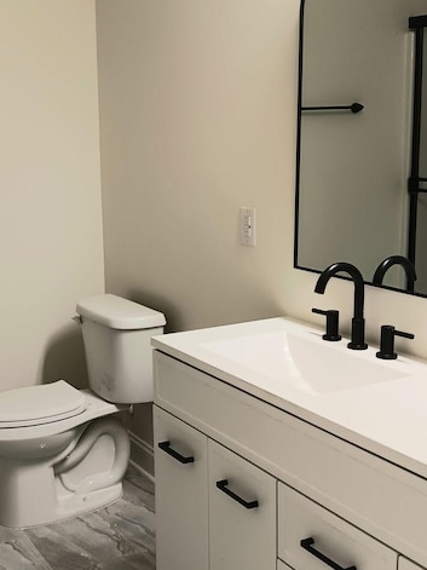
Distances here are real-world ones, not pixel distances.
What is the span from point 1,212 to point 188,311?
2.84 ft

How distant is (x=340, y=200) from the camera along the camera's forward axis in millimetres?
2229

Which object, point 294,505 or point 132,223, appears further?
point 132,223

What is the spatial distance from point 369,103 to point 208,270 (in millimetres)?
882

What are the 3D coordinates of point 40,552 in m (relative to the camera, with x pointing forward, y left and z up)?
(2.74, 0.56, -0.86)

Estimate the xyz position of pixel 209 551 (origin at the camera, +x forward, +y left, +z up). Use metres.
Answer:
(2.04, 0.01, -0.63)

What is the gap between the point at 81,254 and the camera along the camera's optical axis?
11.4 ft

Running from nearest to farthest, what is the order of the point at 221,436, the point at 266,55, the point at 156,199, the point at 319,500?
the point at 319,500, the point at 221,436, the point at 266,55, the point at 156,199

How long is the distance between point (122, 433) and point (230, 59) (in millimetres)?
1410

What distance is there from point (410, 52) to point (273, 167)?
1.91ft

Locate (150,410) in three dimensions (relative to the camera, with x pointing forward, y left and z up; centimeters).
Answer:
(333, 24, -49)

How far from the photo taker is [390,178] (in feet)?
6.85

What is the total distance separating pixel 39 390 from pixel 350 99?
1.54 m

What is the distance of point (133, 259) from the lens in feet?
10.8

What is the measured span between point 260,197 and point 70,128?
1156mm

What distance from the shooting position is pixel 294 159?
239 cm

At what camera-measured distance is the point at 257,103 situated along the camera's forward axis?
2511mm

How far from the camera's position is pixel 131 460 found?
11.3 ft

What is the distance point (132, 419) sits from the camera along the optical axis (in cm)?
345

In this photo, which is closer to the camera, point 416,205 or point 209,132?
point 416,205

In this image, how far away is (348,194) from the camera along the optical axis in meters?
2.21

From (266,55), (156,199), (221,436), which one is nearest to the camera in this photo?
(221,436)

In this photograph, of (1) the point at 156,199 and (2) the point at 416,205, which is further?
(1) the point at 156,199
